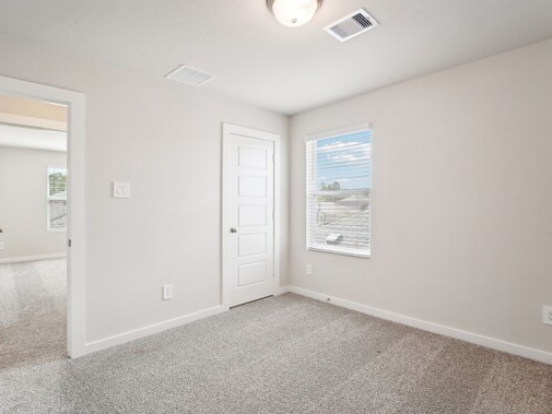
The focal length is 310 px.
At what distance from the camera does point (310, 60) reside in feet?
8.51

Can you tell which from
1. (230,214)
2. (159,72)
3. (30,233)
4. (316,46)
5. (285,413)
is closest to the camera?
(285,413)

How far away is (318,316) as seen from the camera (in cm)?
332

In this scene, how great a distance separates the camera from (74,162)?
2394 millimetres

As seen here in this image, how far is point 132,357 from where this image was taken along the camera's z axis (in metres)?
2.42

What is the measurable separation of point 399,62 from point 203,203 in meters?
2.25

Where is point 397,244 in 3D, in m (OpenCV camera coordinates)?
(1.21, 0.37, 3.18)

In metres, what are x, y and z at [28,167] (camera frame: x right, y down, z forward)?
(-5.44, -0.87, 6.66)

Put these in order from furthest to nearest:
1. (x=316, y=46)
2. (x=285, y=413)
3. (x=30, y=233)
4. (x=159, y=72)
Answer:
1. (x=30, y=233)
2. (x=159, y=72)
3. (x=316, y=46)
4. (x=285, y=413)

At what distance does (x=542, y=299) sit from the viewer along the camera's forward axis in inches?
94.8

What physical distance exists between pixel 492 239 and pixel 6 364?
12.8ft

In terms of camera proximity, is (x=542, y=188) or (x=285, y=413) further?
(x=542, y=188)

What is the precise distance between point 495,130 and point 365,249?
1621 mm

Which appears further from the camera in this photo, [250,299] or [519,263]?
[250,299]

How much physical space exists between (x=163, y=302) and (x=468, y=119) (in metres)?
3.20

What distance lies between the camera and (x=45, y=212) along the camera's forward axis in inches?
270

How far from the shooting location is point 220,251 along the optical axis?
11.3 feet

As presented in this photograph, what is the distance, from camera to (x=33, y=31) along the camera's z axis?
207cm

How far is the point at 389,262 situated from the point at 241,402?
6.63 ft

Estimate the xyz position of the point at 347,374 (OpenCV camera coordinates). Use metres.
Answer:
(0.49, 1.17, 2.22)

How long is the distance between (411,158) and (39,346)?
3724mm

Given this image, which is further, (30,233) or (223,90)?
(30,233)

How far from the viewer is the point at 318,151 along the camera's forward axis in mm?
3902
